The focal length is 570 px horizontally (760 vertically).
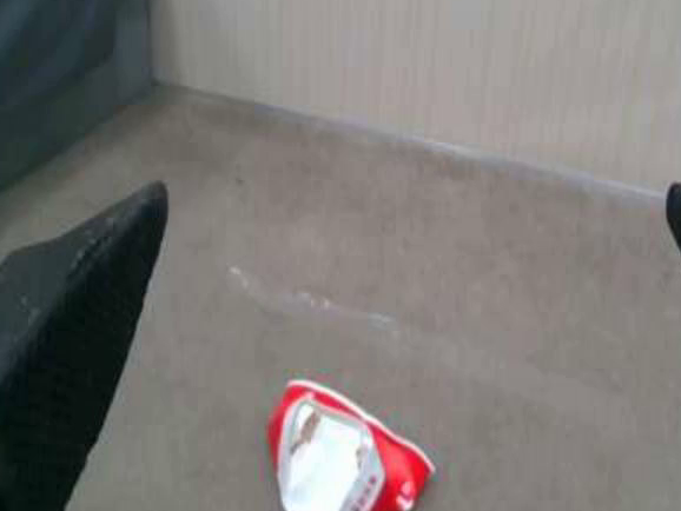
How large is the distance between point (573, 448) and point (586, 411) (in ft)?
0.172

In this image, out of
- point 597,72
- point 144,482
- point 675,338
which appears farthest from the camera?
point 597,72

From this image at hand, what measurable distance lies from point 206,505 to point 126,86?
2.620 ft

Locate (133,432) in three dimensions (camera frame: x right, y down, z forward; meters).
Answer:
(-0.208, 0.133, 0.609)

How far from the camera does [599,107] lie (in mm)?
960

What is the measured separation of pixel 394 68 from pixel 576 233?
0.395 metres

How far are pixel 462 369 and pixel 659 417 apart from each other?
222mm

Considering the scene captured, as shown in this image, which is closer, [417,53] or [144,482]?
[144,482]

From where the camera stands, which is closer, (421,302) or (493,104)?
(421,302)

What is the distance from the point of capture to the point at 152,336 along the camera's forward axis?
0.706 metres

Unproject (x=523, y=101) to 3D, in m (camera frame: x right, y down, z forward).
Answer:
(0.329, -0.206, 1.001)

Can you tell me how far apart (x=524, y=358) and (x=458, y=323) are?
88mm

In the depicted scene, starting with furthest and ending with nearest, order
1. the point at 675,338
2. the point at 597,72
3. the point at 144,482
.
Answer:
the point at 597,72
the point at 675,338
the point at 144,482

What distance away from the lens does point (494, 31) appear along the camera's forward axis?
3.171 ft

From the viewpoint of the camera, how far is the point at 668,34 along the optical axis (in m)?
0.875

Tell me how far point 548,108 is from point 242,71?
60.5 centimetres

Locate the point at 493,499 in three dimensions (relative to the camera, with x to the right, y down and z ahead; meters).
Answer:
(0.149, 0.176, 0.567)

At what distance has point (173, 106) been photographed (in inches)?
45.80

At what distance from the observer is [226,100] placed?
1198mm

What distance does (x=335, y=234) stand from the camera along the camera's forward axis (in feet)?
2.865

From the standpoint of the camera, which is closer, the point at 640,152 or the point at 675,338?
the point at 675,338

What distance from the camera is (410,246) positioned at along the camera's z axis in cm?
86.1

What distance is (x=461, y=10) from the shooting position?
0.972 meters
